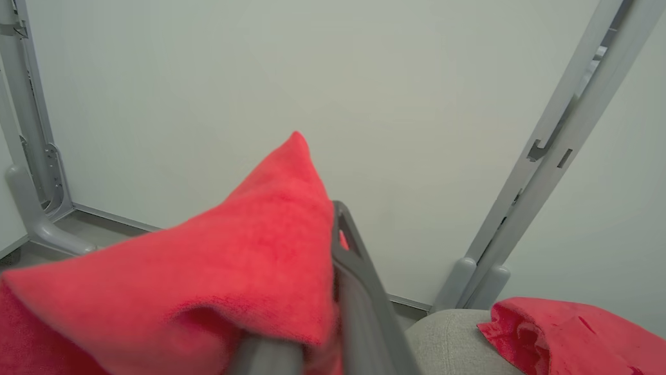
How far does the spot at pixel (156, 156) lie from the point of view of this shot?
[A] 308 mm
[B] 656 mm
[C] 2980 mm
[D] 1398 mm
B
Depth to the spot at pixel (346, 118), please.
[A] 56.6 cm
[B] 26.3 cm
A
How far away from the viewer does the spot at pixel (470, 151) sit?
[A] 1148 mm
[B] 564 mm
B
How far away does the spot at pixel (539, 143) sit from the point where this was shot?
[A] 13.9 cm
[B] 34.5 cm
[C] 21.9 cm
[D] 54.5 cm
D
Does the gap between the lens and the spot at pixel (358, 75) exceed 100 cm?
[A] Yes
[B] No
B
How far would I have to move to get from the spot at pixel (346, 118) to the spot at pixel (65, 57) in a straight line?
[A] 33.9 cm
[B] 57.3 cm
B
